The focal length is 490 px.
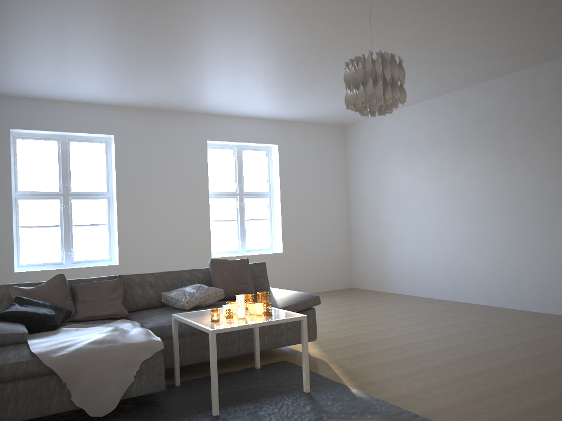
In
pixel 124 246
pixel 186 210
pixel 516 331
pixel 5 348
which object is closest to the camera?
pixel 5 348

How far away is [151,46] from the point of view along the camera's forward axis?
4.45 m

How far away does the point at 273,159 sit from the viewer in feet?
25.8

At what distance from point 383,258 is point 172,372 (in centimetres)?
467

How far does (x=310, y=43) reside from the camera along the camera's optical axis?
452 cm

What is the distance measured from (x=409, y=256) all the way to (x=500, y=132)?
2.21m

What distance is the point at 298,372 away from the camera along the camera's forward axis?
11.8 ft

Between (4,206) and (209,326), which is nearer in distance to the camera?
(209,326)

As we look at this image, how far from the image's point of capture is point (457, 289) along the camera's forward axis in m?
6.48

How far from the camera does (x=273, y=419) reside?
2.74 metres

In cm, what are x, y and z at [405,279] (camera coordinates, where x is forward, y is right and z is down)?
(729, 187, 92)

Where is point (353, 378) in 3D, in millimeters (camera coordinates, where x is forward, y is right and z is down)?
(3434, 509, 1133)

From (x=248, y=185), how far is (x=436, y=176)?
9.28 ft

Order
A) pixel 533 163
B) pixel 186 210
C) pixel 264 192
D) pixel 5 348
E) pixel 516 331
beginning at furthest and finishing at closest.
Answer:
pixel 264 192 > pixel 186 210 > pixel 533 163 > pixel 516 331 > pixel 5 348

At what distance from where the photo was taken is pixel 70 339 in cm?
301

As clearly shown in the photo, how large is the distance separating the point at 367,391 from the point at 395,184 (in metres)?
4.72

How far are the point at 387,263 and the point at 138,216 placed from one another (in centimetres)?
381

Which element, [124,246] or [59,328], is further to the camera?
[124,246]

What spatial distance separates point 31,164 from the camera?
6.13 metres

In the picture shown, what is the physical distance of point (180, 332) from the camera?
3570 mm

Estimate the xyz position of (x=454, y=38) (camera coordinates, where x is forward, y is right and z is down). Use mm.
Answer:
(4543, 1622, -1683)

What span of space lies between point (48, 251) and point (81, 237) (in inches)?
17.1
